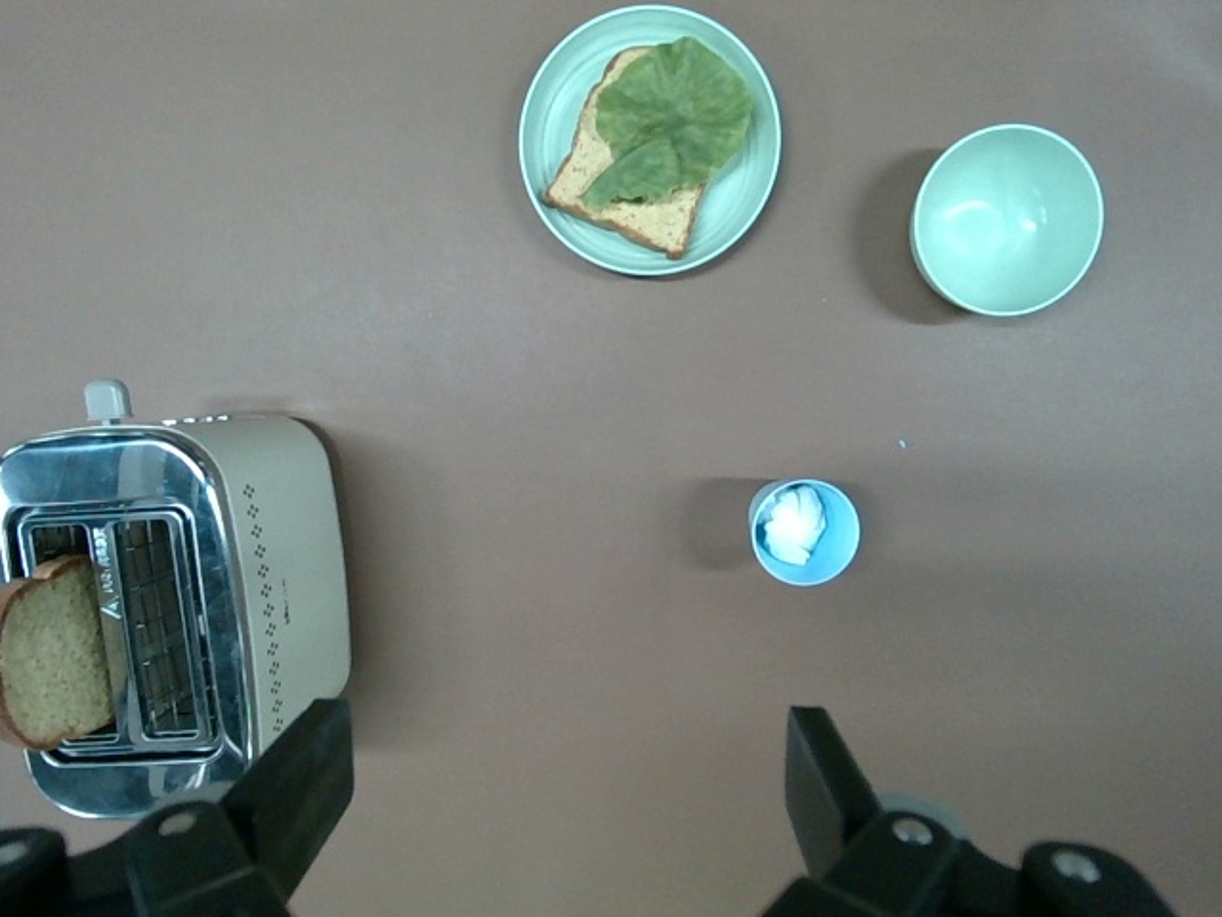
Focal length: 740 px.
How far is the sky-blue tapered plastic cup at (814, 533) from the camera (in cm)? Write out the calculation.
Actual size ~ 7.9 cm
Opposite edges: (751, 533), (858, 533)
Size in the image = 858 - 751 = 107 px
Distance = focal length * actual size / size in the image = 740 * 7.9 / 107 = 54.6 cm
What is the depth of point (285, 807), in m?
0.122
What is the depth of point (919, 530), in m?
0.610
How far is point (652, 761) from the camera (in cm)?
63.8
